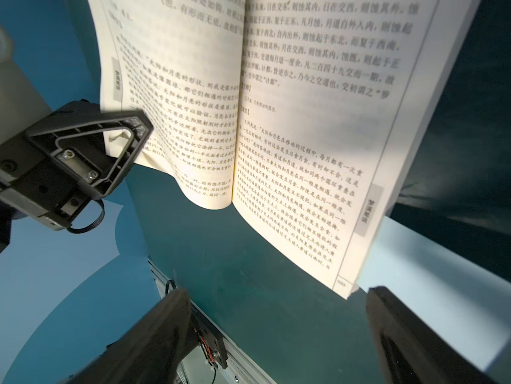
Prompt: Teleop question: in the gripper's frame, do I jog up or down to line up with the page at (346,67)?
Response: up

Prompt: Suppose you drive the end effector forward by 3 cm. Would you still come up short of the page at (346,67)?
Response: yep

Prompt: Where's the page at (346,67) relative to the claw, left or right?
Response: right

